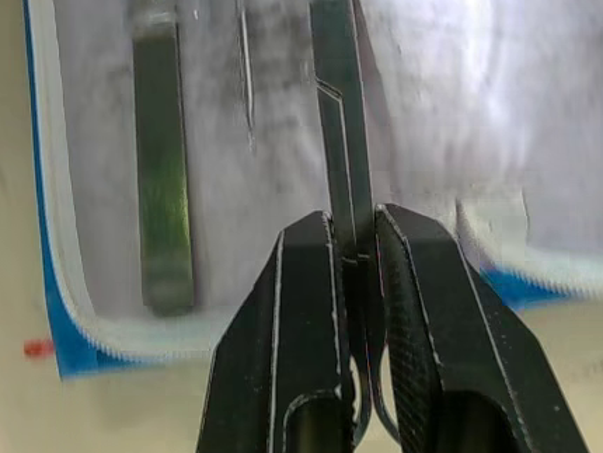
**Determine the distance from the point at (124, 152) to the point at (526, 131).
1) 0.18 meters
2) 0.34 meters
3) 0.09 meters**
3

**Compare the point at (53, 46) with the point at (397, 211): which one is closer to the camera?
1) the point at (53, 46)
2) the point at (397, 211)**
2

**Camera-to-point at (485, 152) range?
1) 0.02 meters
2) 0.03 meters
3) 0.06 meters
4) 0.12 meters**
4

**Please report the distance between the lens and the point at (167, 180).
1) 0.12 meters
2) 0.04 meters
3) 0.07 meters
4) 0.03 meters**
1

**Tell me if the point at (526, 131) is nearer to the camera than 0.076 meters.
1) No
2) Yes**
1

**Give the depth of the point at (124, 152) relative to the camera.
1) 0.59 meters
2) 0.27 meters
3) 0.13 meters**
3

